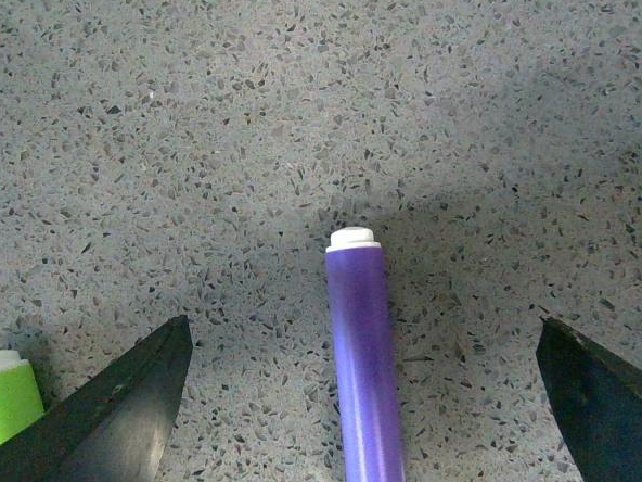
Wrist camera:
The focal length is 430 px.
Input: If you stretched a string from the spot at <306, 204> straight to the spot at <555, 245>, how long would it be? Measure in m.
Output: 0.072
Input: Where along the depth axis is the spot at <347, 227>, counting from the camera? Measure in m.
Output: 0.126
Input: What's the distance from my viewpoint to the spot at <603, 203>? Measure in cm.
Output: 12.4
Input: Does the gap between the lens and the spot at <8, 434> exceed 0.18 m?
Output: No.
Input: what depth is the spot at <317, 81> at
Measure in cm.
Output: 13.1
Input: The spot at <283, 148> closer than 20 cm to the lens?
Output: Yes.
